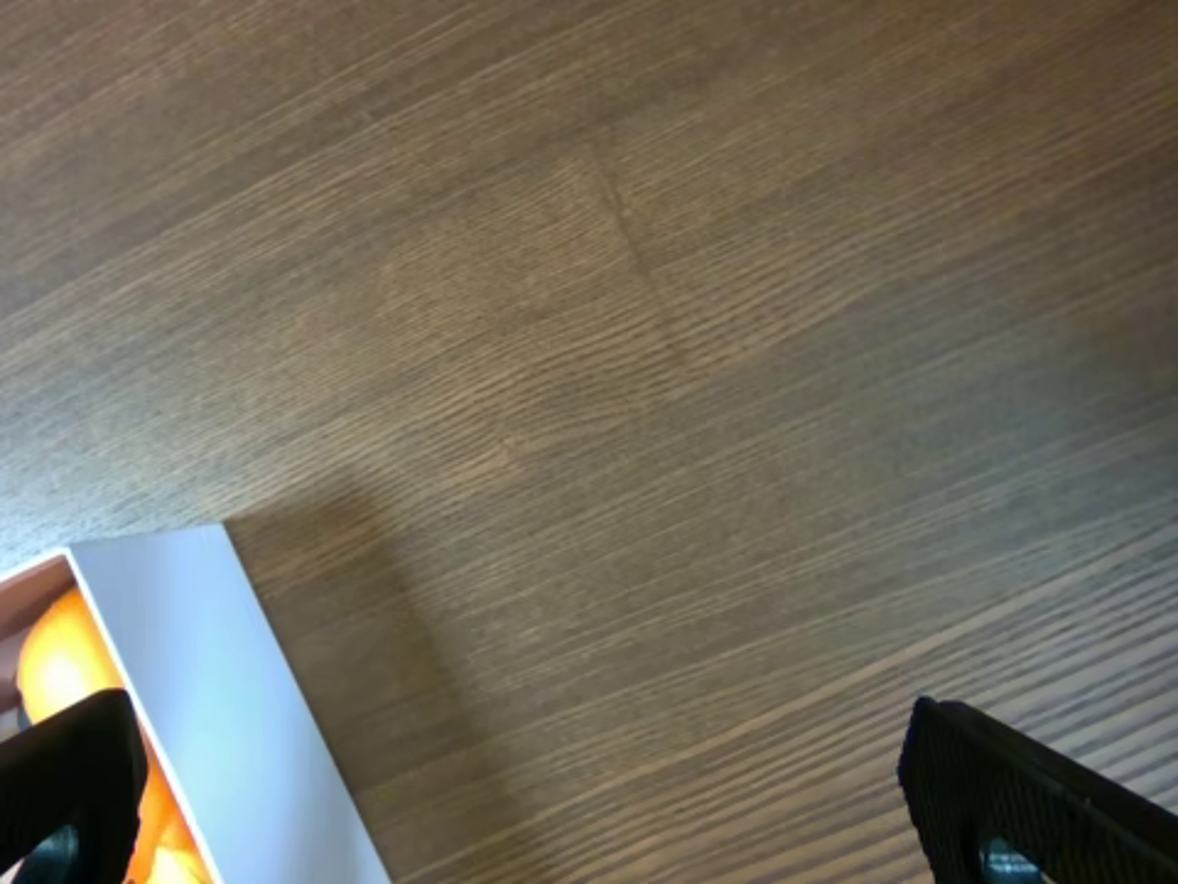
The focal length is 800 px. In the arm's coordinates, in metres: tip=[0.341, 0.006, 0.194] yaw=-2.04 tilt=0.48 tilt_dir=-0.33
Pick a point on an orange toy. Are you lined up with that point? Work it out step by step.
Orange toy: pixel (67, 664)
Where the gripper would land: (585, 557)
Gap right in the image: about -0.164 m
Gap up in the image: about -0.030 m
Image right, in the arm's axes = (cos(yaw), sin(yaw)) = (cos(-2.04), sin(-2.04)) = (-0.452, -0.892)
Image up, in the arm's axes = (-sin(yaw), cos(yaw)) = (0.892, -0.452)
Move = gap right * image right + gap up * image up = -0.164 * (-0.452, -0.892) + (-0.030) * (0.892, -0.452) = (0.047, 0.160) m
Goal = tip + move = (0.341, 0.006) + (0.047, 0.160) = (0.388, 0.166) m
Distance to move = sqrt(0.047^2 + 0.160^2) = 0.167 m
Lined up (within 0.02 m)? 0.167 >= 0.02, so no
